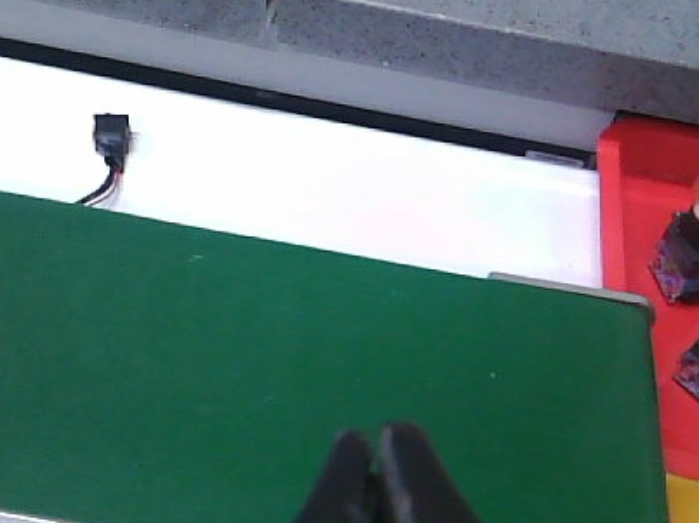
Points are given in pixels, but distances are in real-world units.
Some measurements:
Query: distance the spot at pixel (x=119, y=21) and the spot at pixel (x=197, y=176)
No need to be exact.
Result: Around 4in.
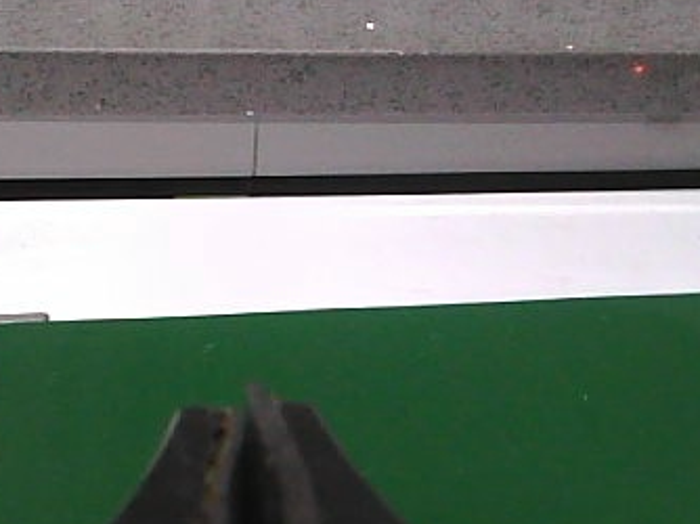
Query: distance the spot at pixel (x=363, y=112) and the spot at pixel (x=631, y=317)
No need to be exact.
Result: Around 8in.
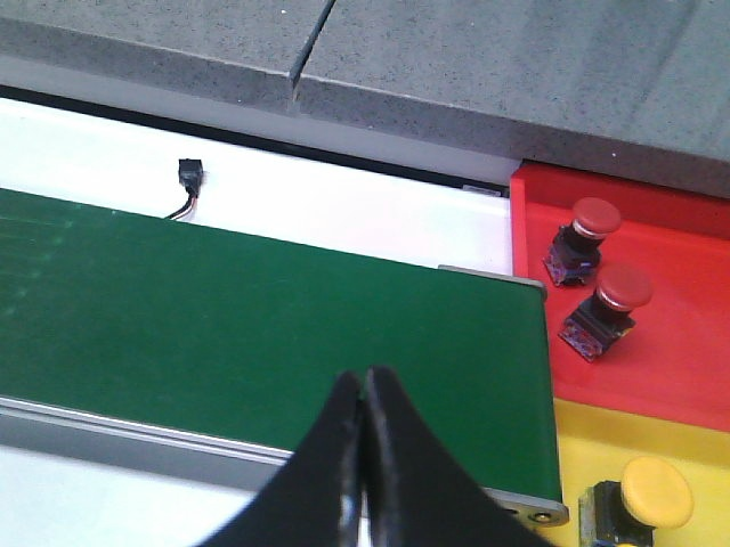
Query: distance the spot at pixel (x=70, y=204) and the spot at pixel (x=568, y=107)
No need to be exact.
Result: Around 16in.
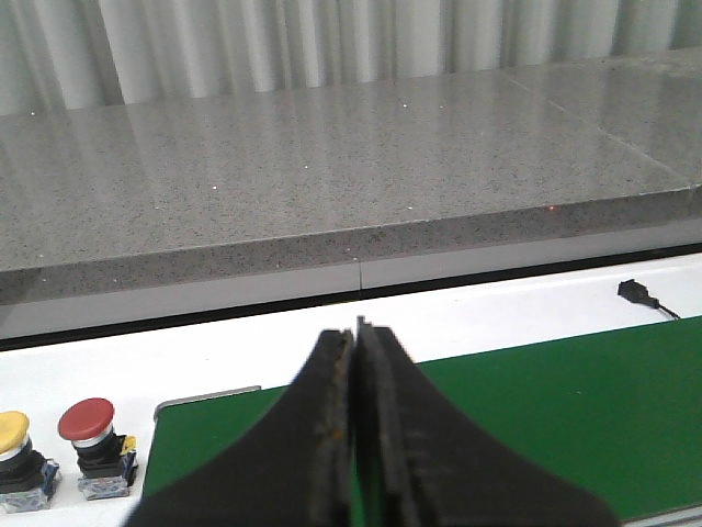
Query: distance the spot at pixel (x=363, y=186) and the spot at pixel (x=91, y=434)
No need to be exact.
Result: Around 16in.
